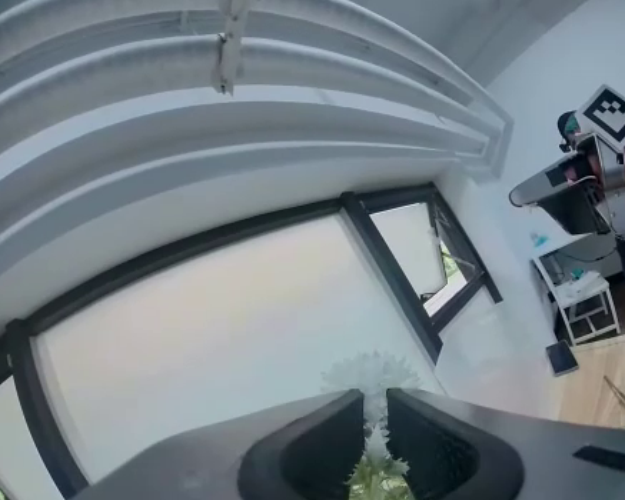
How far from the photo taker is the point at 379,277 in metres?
1.083

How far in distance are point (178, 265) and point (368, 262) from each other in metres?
0.873

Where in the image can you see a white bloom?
(369, 377)

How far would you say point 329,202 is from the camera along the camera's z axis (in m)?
1.144

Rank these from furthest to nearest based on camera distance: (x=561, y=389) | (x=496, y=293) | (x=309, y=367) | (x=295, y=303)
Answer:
(x=496, y=293) > (x=295, y=303) > (x=309, y=367) > (x=561, y=389)

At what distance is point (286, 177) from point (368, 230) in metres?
0.498

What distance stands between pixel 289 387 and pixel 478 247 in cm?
156.9

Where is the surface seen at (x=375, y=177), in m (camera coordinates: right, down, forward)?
(0.330, -0.407, 1.150)

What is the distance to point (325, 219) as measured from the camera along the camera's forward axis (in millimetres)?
1160

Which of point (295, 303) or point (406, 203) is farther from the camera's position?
point (406, 203)

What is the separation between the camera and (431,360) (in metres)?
0.927

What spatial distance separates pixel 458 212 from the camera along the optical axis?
1406mm

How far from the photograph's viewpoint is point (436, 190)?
59.12 inches

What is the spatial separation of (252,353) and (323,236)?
635mm

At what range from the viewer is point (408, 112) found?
1107 millimetres

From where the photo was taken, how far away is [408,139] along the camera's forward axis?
124.9 cm

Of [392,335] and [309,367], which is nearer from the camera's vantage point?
[309,367]

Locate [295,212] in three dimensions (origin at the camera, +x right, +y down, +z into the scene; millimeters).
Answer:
(-82, -178, 1045)
